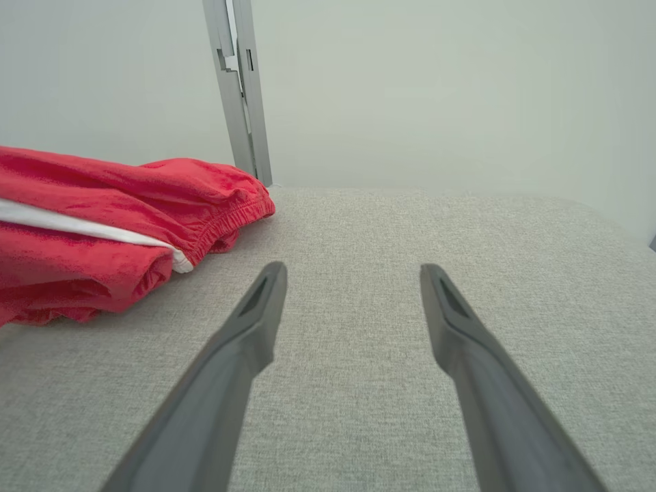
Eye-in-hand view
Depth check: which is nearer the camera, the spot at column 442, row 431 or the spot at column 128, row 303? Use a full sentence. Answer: For the spot at column 442, row 431 versus the spot at column 128, row 303, closer to the camera is the spot at column 442, row 431.
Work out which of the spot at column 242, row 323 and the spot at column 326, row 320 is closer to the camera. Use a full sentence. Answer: The spot at column 242, row 323 and the spot at column 326, row 320 differ in depth, and the closer of them is the spot at column 242, row 323.
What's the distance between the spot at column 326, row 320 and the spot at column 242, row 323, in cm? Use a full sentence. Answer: From the spot at column 326, row 320 to the spot at column 242, row 323 it is 16 centimetres.
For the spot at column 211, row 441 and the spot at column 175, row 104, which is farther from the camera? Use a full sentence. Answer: Comparing the spot at column 211, row 441 with the spot at column 175, row 104, the object at greater depth is the spot at column 175, row 104.
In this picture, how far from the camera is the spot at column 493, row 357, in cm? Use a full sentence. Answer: Along the camera's viewing axis, the spot at column 493, row 357 is 7 centimetres out.
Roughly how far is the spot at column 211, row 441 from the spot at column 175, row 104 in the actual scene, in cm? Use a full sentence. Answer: distance from the spot at column 211, row 441 to the spot at column 175, row 104 is roughly 73 centimetres
